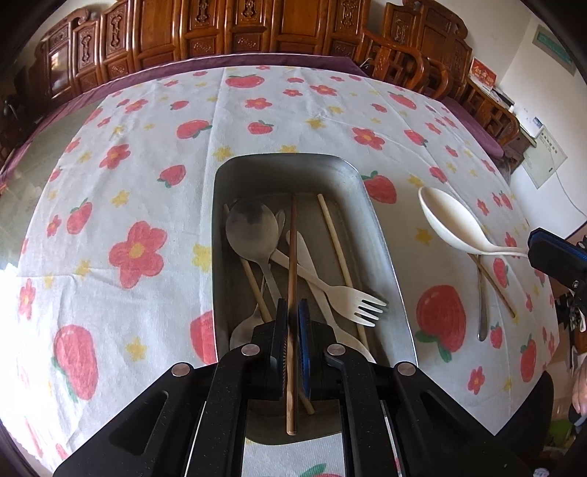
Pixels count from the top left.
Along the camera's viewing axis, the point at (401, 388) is 57 mm out.
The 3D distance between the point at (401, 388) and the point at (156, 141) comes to 362 mm.
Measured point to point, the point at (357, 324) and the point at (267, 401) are 97 mm apart.
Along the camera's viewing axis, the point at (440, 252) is 229 mm out.
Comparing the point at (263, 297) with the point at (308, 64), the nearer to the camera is the point at (263, 297).
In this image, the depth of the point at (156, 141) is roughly 252 mm.
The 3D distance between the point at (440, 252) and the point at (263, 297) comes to 209 mm.
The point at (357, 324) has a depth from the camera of 177 mm.
